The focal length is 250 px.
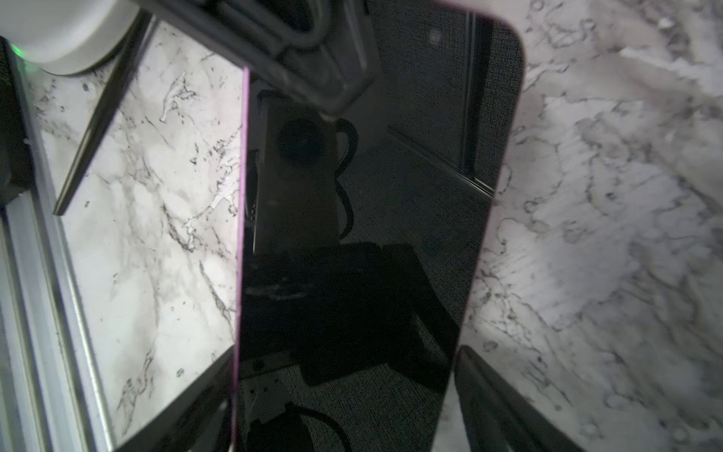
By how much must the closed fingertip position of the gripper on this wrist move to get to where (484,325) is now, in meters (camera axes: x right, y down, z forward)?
(0.055, -0.009, 0.008)

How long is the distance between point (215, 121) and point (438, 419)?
0.175m

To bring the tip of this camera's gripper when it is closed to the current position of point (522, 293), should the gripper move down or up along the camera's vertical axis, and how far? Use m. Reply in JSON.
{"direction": "up", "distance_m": 0.022}

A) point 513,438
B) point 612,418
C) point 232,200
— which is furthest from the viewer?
point 232,200

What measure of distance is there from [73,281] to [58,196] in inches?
2.14

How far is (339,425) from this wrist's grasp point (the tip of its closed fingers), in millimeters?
32

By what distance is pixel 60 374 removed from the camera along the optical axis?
0.144 m

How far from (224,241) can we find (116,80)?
0.125 metres

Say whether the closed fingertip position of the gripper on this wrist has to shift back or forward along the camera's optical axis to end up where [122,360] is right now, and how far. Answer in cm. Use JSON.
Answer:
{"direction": "forward", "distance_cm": 4.3}

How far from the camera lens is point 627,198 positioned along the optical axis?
98mm

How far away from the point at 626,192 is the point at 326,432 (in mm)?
150

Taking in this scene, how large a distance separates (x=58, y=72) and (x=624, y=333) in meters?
0.328

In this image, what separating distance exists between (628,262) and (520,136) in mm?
59

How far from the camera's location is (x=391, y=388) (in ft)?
0.342

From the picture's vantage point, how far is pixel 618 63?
104mm

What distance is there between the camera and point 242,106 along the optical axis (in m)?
0.140

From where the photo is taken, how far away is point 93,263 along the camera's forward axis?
0.491ft

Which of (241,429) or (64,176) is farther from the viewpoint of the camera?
(64,176)

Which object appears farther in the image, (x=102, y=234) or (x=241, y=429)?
(x=102, y=234)

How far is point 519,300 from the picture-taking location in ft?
0.332

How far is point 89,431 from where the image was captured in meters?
0.136

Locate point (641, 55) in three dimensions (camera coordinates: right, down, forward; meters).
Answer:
(0.118, -0.062, 0.103)

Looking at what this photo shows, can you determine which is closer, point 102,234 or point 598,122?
point 598,122

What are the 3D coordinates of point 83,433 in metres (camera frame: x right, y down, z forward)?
(-0.145, 0.110, 0.136)

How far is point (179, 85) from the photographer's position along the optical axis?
15.2 cm

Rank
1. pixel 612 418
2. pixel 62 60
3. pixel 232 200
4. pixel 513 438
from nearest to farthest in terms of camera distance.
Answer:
pixel 513 438
pixel 612 418
pixel 232 200
pixel 62 60

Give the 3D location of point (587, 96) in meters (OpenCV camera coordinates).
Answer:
(0.099, -0.047, 0.105)
